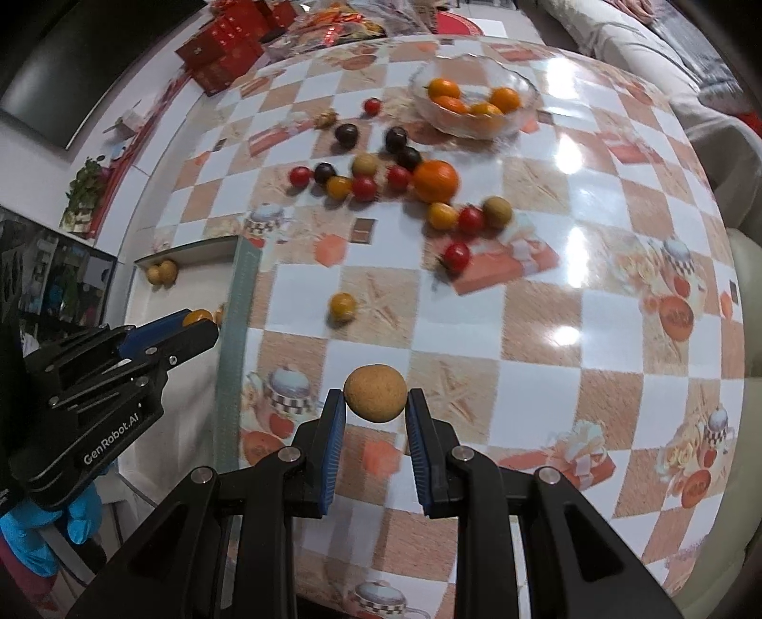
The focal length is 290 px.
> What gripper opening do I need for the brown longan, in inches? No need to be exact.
1 inch
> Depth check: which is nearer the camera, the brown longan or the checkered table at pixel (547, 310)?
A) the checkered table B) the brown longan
B)
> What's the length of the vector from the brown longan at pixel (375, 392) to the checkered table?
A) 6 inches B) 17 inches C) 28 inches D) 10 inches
A)
